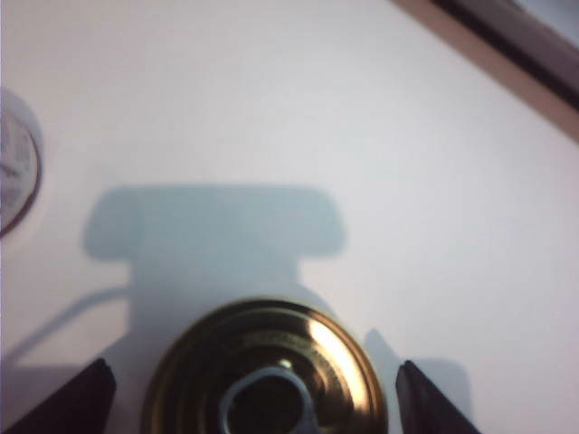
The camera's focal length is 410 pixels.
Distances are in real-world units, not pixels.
| straight-line distance the point at (184,23) to the point at (154,312) | 4.1 inches |
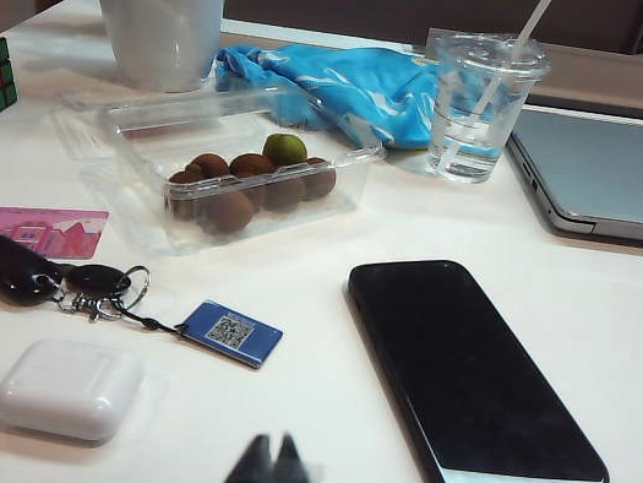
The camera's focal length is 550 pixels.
| straight-line distance the point at (6,201) to the point at (262,45) | 17.1 inches |
